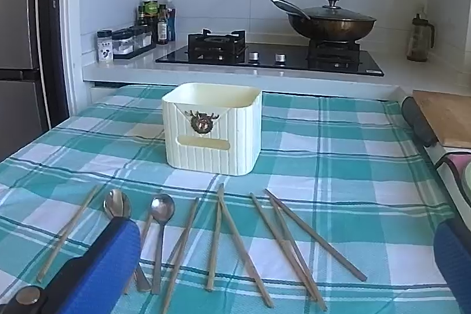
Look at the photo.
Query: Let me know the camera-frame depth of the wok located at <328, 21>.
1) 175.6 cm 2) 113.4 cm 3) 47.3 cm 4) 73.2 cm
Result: 2)
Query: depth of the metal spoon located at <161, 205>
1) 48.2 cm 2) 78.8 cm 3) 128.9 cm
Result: 1)
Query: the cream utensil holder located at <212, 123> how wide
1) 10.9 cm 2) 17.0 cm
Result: 2)
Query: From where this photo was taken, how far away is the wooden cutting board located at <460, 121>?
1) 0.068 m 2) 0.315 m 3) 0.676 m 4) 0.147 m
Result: 3)
